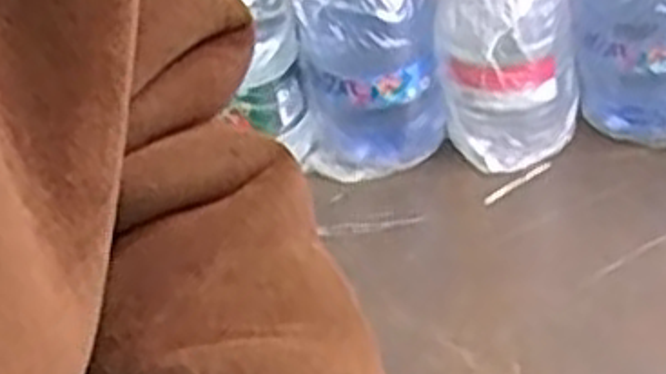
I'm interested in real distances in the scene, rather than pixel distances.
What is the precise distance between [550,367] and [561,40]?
0.602 metres

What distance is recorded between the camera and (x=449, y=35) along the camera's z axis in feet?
6.029

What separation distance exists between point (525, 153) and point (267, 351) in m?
1.635

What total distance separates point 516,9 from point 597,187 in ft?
1.128

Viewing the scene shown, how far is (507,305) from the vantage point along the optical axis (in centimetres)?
171.0

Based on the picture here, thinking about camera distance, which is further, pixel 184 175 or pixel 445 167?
pixel 445 167

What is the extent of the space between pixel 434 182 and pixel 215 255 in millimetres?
1661

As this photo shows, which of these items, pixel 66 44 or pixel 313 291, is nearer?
pixel 66 44

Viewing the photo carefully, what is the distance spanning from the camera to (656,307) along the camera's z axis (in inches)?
66.33

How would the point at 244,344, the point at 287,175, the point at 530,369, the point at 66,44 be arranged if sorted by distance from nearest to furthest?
1. the point at 66,44
2. the point at 244,344
3. the point at 287,175
4. the point at 530,369

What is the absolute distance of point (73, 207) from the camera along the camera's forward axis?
0.846 ft

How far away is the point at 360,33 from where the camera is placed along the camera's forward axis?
6.054ft

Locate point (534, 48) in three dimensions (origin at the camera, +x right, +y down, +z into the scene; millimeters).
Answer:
(322, -223, 1812)

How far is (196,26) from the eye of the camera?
374 millimetres

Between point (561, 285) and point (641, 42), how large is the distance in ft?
1.410

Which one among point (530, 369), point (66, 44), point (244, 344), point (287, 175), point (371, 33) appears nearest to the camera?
point (66, 44)

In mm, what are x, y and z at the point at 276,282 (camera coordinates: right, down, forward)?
(-17, 29, 352)

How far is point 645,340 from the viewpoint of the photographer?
162.6 cm

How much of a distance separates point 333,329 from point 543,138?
1627mm

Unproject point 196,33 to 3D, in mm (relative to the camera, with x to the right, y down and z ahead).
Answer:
(-43, -49, 374)

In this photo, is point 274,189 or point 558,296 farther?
point 558,296

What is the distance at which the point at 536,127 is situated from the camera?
6.278 ft

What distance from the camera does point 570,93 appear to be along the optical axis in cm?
195.4
